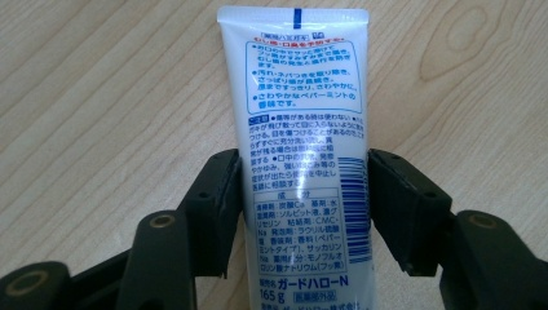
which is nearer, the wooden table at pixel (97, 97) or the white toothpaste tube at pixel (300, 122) The white toothpaste tube.
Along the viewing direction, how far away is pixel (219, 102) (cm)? 11.7 centimeters.
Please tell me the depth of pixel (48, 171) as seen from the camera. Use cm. 11.1 centimeters.
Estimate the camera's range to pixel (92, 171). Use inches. 4.4 inches.
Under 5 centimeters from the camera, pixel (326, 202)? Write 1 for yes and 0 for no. 0
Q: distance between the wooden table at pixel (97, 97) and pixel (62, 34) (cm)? 3.1 centimeters.
